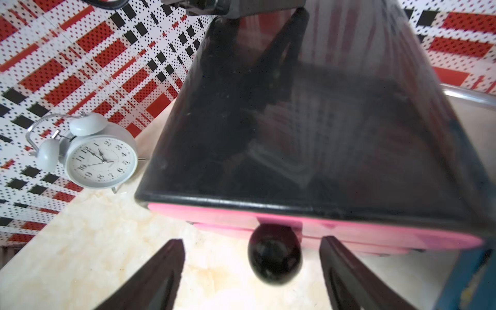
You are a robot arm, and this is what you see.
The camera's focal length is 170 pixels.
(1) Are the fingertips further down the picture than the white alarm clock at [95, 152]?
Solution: Yes.
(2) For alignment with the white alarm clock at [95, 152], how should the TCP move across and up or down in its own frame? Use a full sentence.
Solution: In the gripper frame, pointing the fingers straight at the white alarm clock at [95, 152] calls for a shift of 27.4 cm left and 4.9 cm down.
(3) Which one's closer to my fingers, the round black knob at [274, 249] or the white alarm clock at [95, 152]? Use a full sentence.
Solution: Measured against the round black knob at [274, 249] and the white alarm clock at [95, 152], the gripper tips sit closer to the round black knob.
